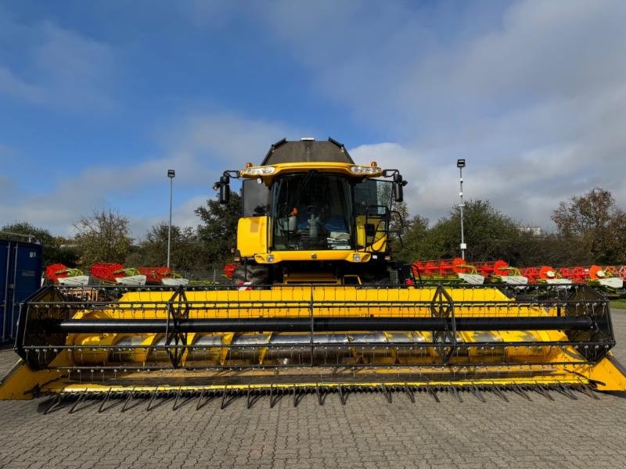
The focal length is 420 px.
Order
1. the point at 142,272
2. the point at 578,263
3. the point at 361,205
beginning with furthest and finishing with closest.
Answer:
the point at 578,263 > the point at 142,272 > the point at 361,205

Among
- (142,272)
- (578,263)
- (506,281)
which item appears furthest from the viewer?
(578,263)

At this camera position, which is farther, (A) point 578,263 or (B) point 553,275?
(A) point 578,263

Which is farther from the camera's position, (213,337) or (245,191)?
(245,191)

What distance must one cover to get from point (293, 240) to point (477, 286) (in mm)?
2954

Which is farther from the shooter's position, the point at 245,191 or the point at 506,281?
the point at 506,281

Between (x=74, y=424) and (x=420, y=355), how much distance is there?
3.82m

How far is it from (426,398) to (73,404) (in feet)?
12.9

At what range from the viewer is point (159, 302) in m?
4.76

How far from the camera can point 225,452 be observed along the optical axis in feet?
11.3

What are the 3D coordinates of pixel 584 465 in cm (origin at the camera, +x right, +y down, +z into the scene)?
(201, 171, 314)

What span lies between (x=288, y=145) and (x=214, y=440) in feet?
18.6

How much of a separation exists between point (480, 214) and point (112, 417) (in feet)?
120

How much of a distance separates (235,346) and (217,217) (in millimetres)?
41781

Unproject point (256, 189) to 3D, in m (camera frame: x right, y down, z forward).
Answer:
(-1.11, -0.88, 8.30)

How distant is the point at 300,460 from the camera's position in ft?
10.8

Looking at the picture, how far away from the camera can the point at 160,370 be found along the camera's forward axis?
4.95 m

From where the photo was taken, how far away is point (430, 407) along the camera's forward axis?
4496 mm

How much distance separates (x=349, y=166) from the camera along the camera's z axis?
695cm

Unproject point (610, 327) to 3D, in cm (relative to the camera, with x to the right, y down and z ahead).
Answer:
(323, 101, 459)

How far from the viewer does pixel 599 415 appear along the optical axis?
4242 mm

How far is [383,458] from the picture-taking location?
3.33m

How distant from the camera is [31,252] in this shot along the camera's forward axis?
34.9 ft
